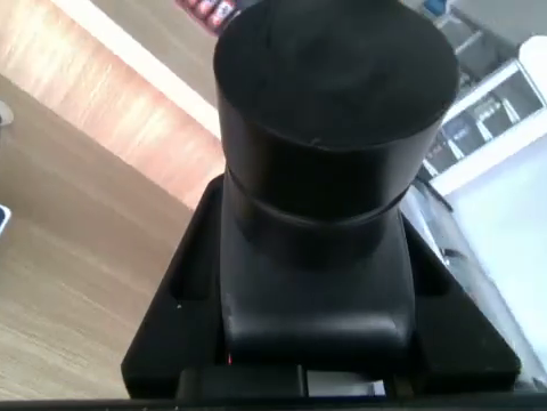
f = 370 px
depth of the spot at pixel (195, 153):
62.8 centimeters.
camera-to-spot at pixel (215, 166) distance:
64.5 centimeters.
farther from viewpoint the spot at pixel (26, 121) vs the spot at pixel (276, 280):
The spot at pixel (26, 121).
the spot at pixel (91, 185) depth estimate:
57.9 centimeters.
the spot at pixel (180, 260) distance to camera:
8.9 centimeters.
